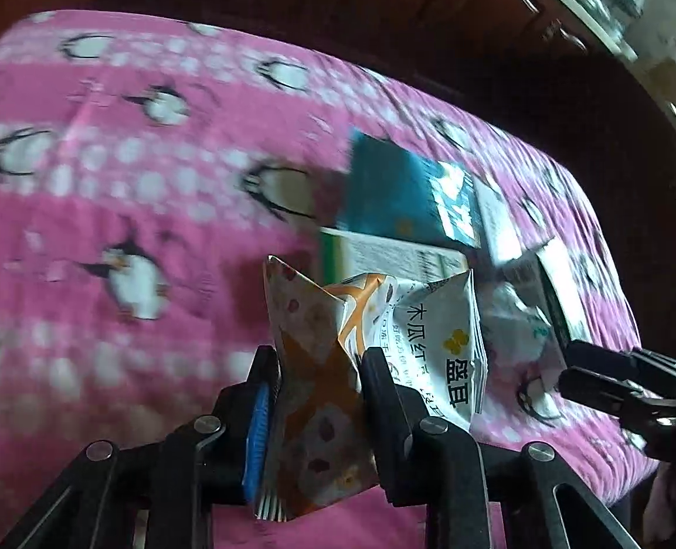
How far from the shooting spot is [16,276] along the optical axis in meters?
0.139

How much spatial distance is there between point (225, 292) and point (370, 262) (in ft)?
0.270

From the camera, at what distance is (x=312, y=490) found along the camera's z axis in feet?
0.304

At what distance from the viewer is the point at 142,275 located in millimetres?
174

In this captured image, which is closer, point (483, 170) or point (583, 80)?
point (483, 170)

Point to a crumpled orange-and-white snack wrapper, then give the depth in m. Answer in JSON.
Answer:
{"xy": [324, 352], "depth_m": 0.104}

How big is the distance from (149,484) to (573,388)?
19.7cm

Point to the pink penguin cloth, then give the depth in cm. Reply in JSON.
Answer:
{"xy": [88, 217], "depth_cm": 17.2}

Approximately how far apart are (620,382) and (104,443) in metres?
0.221

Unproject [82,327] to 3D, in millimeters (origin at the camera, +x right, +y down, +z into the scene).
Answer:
(-128, 27, 148)

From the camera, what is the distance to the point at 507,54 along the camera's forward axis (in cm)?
111.8

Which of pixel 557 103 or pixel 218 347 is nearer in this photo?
pixel 218 347

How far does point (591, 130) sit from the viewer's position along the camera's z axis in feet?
3.932

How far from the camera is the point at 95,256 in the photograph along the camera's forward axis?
0.166 m

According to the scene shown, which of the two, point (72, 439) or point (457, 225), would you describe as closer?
point (72, 439)

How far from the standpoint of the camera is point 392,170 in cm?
22.9

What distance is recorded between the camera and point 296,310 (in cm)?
11.1

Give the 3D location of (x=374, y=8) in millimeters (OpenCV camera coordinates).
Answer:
(136, -892, 974)

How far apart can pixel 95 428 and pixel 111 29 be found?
34.3cm
